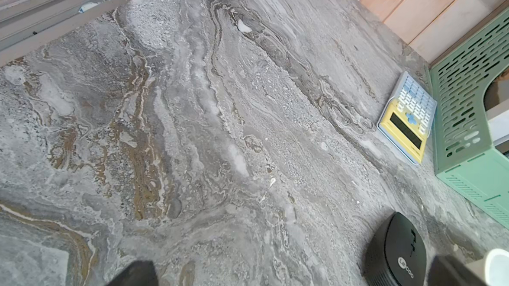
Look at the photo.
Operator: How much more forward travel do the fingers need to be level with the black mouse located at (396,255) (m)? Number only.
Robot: 0.124
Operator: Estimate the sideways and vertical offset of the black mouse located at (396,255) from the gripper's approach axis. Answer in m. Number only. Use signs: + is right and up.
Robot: 0.099, -0.158
